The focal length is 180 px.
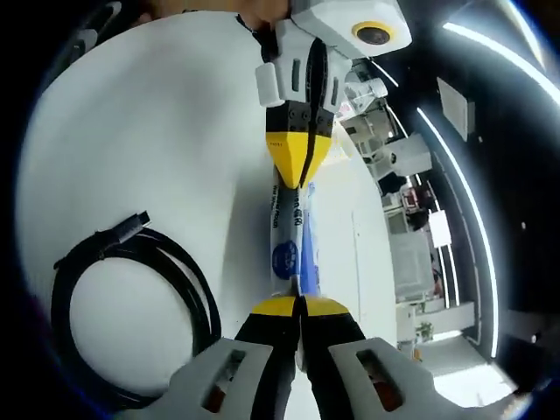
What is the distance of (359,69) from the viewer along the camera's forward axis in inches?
161.77

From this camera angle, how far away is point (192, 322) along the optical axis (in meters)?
0.098

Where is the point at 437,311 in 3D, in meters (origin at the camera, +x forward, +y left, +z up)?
(3.550, -3.845, -2.743)

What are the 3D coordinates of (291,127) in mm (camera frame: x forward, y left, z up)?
(112, 4, 56)

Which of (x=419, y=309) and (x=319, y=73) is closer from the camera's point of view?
(x=319, y=73)

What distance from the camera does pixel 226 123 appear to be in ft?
0.587

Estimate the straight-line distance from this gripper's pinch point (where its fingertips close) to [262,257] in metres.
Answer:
0.068

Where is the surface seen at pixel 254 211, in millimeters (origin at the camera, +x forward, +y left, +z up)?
(184, 45, 2)

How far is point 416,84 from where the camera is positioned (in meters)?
3.147

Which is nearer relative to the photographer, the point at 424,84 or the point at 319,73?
the point at 319,73

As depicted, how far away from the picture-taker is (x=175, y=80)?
125 mm

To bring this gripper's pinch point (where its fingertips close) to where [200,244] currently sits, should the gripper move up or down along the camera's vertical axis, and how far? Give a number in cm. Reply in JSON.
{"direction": "up", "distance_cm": 3.2}

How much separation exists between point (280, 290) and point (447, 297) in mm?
5743

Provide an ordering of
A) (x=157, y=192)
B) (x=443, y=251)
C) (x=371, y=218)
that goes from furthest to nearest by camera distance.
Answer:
(x=443, y=251)
(x=371, y=218)
(x=157, y=192)

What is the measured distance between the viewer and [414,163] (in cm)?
421.4

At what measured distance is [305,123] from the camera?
0.119 meters

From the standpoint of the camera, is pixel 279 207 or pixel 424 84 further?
pixel 424 84

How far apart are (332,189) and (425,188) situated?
12.528ft

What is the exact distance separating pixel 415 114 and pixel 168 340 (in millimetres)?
5719

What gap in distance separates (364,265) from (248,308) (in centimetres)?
36.7

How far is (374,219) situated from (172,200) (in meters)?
0.723

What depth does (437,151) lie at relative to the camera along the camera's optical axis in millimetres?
3658

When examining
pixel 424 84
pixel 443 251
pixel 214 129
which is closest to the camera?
pixel 214 129

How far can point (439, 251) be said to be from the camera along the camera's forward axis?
3.854 metres

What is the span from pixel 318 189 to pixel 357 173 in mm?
388

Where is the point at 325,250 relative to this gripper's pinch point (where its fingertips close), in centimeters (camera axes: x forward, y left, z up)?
(15.7, -3.0, -0.3)

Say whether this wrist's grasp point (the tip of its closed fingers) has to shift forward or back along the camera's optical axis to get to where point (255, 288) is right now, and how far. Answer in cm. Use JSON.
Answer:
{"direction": "forward", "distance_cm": 2.9}
